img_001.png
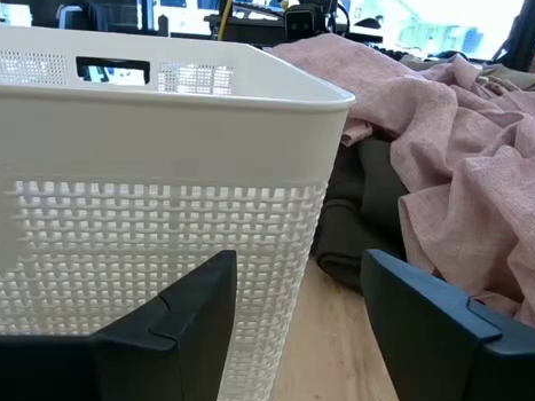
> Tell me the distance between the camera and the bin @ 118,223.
10.7 centimeters
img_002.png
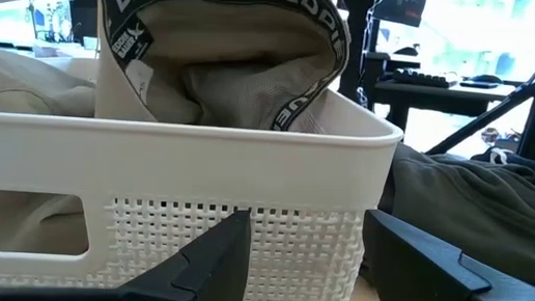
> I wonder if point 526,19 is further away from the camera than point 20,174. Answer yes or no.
yes
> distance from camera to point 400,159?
45.3 centimeters
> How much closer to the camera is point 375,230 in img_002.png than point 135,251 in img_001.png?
2.0 centimeters
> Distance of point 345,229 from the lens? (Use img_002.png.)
11.4 centimeters
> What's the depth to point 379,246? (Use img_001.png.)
39.8 centimeters
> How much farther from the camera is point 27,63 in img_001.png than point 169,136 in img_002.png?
16.0 centimeters
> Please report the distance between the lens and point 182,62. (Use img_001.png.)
27.2 centimeters
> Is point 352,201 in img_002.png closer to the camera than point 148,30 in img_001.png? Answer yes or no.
yes
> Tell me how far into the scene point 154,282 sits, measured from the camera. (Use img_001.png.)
11.9 centimeters
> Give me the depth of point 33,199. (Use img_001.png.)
9.9 centimeters
